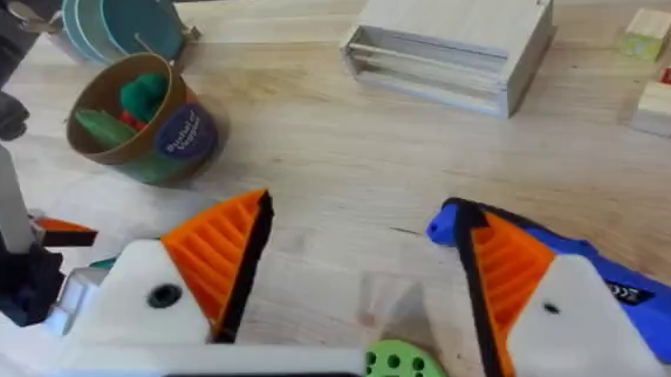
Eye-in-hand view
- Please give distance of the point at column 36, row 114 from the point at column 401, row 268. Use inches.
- ~26.3 in
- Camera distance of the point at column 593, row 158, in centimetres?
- ~35.8 cm
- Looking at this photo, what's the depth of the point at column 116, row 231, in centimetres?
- ~52.8 cm
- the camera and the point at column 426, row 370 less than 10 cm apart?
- nope
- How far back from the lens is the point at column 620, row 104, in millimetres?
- ~370 mm
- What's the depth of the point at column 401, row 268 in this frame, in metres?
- ~0.378 m
